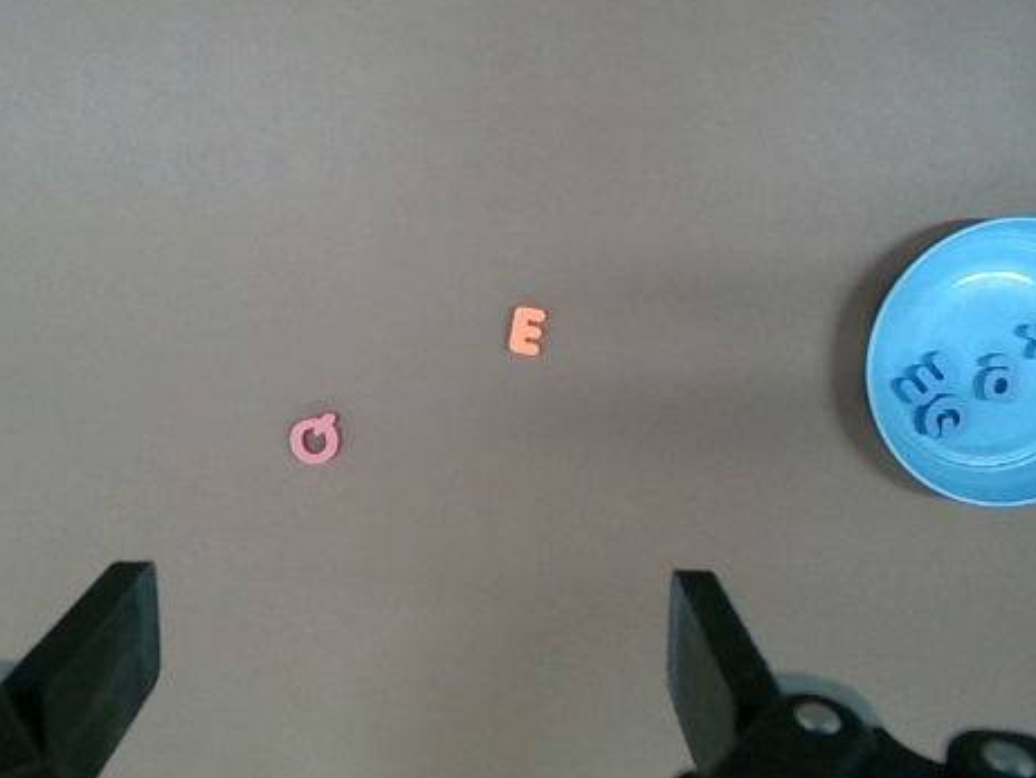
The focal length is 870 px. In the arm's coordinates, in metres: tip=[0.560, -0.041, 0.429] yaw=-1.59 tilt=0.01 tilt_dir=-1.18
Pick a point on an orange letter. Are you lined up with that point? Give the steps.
Orange letter: pixel (524, 340)
Spot straight below the gripper: (447, 321)
Error right in the picture: about 0.052 m
Error up in the picture: about -0.013 m
Picture right, in the arm's axes = (cos(yaw), sin(yaw)) = (cos(-1.59), sin(-1.59)) = (-0.019, -1.000)
Picture up, in the arm's axes = (-sin(yaw), cos(yaw)) = (1.000, -0.019)
Move = error right * picture right + error up * picture up = 0.052 * (-0.019, -1.000) + (-0.013) * (1.000, -0.019) = (-0.014, -0.052) m
Goal = tip + move = (0.560, -0.041) + (-0.014, -0.052) = (0.546, -0.093) m
Distance to move = sqrt((-0.014)^2 + (-0.052)^2) = 0.054 m
Lined up (within 0.02 m)? 0.054 >= 0.02, so no
